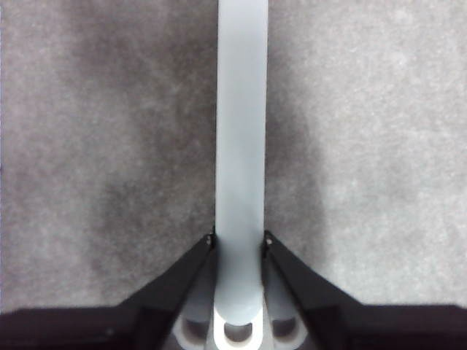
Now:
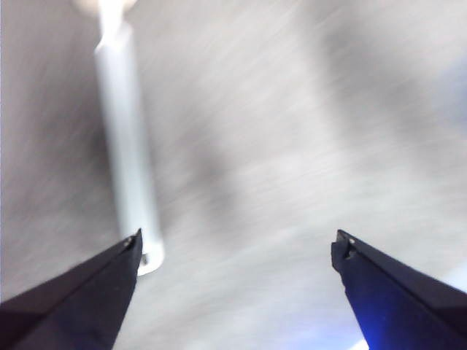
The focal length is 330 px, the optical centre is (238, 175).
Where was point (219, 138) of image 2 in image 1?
[404, 131]
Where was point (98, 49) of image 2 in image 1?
out of view
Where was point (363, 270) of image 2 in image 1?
on the gripper
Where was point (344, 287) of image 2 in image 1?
on the gripper
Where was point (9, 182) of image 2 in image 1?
[61, 168]
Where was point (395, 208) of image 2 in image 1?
out of view
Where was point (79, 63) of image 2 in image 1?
out of view
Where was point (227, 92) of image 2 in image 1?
[430, 47]
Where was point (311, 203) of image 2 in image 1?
out of view
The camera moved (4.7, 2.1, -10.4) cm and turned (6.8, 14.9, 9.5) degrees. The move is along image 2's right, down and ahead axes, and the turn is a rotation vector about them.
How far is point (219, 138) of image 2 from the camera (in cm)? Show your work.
Same point in image 1: (404, 131)
Lens distortion: small
With the camera's turn undone = (404, 131) rotated by (-6.8, -14.9, -9.5) degrees = (301, 155)
Parallax in x = 301 - 219 = 82 px
Pixels from centre = 301 - 238 = 63 px
Depth = (focal length × move right - pixels from centre × move ahead) / parallax = (330 × 4.7 - 63 × (-10.4)) / 82 = (1551 - (-655.2)) / 82 = 2206.2 / 82 = 26.9 cm
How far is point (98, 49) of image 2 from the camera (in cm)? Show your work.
Same point in image 1: out of view, so can't triangulate
Depth ≈ 25.1 cm
